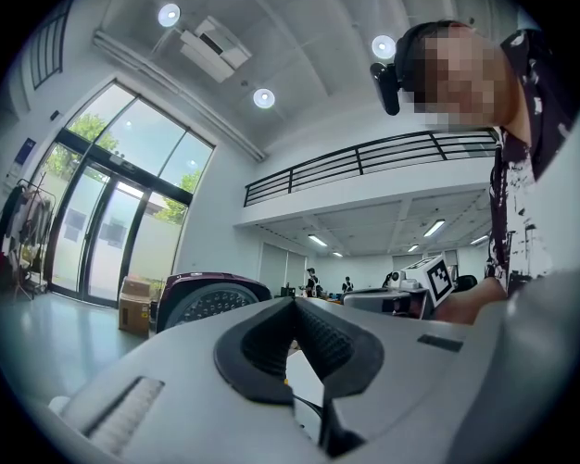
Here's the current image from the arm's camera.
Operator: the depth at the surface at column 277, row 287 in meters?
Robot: 4.91
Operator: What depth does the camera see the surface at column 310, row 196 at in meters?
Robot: 2.59
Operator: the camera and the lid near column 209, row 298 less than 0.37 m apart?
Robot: Yes.
